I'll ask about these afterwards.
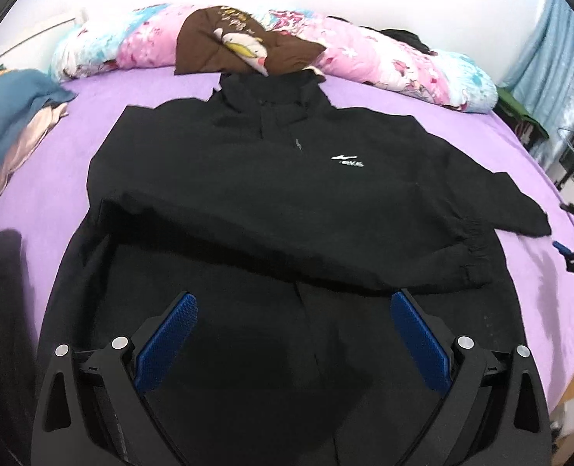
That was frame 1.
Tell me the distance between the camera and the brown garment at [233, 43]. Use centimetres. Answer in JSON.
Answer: {"answer_cm": 48.9}
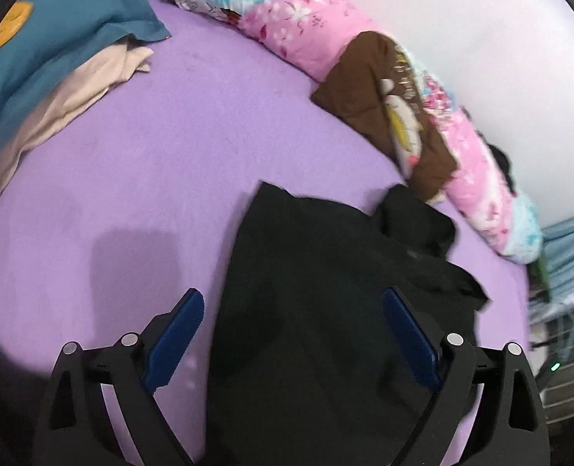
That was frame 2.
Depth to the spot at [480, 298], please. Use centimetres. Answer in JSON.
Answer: {"answer_cm": 35.4}
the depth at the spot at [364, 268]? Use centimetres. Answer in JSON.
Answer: {"answer_cm": 28.2}
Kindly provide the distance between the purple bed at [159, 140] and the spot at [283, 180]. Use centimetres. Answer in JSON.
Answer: {"answer_cm": 17.0}
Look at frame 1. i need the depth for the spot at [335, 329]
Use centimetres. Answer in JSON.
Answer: {"answer_cm": 18.5}
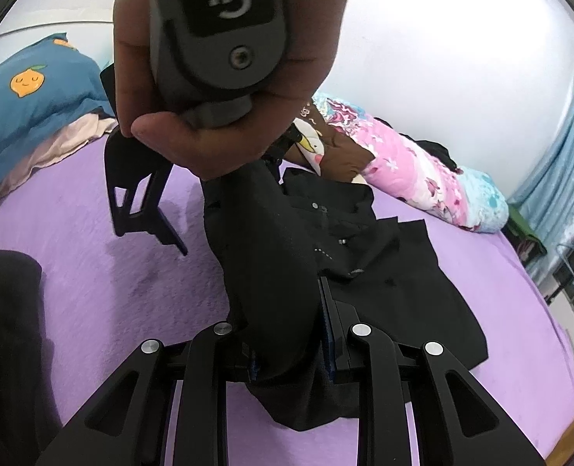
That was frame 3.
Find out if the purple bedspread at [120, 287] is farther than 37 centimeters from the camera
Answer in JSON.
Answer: {"answer": false}
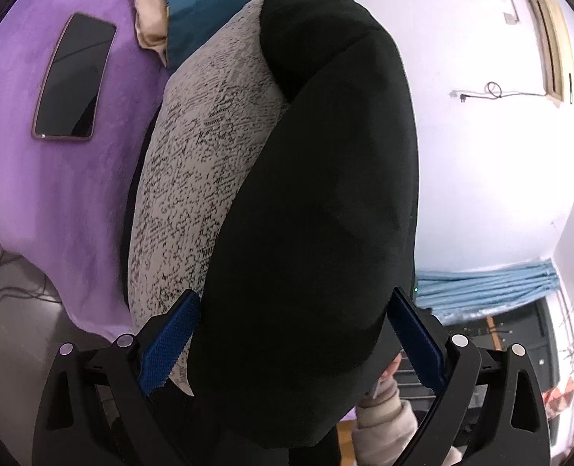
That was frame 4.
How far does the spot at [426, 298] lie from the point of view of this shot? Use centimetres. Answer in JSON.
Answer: {"answer_cm": 190.8}
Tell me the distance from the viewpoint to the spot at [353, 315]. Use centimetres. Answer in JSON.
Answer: {"answer_cm": 9.5}
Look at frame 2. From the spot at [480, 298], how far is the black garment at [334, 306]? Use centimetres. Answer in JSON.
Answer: {"answer_cm": 36.1}
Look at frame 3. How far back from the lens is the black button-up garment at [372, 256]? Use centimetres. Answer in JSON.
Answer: {"answer_cm": 34.2}
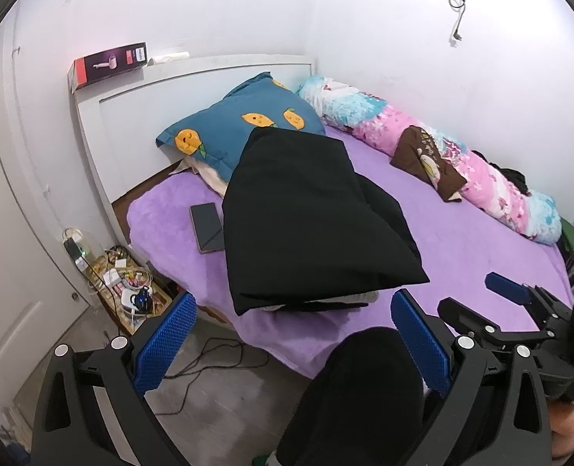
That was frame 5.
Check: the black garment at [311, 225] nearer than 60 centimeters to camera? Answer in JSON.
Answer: {"answer": true}
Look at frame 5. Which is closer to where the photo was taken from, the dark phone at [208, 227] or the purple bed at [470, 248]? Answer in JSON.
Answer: {"answer": "dark phone"}
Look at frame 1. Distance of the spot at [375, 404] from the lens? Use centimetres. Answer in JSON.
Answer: {"answer_cm": 15.0}
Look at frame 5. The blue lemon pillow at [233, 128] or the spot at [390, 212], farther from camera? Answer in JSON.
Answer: {"answer": "blue lemon pillow at [233, 128]"}
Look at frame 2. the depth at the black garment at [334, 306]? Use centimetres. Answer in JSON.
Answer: {"answer_cm": 23.3}
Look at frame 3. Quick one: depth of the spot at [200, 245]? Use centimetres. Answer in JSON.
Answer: {"answer_cm": 30.2}
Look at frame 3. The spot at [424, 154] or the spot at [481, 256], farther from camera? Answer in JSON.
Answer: {"answer": "spot at [424, 154]"}
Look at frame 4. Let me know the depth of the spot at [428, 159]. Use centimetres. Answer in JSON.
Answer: {"answer_cm": 139.2}
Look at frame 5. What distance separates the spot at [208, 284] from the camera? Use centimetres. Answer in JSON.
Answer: {"answer_cm": 52.4}
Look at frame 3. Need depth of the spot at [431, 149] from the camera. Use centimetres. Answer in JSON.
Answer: {"answer_cm": 97.1}
